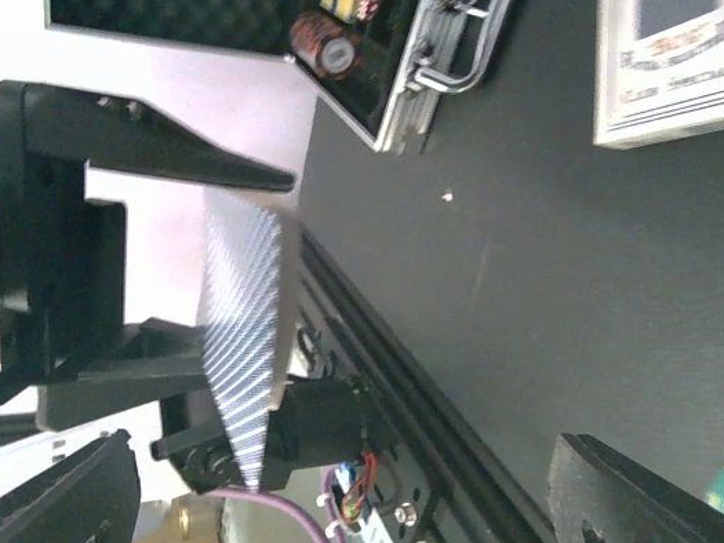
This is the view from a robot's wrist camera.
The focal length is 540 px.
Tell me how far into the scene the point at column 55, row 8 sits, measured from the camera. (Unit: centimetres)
39.1 centimetres
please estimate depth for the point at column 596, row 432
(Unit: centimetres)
24.1 centimetres
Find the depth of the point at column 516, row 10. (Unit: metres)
0.290 metres
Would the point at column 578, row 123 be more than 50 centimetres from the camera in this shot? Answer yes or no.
no
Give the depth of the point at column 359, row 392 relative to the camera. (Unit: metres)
0.406 metres
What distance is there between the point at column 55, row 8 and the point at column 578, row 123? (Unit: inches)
15.0 inches
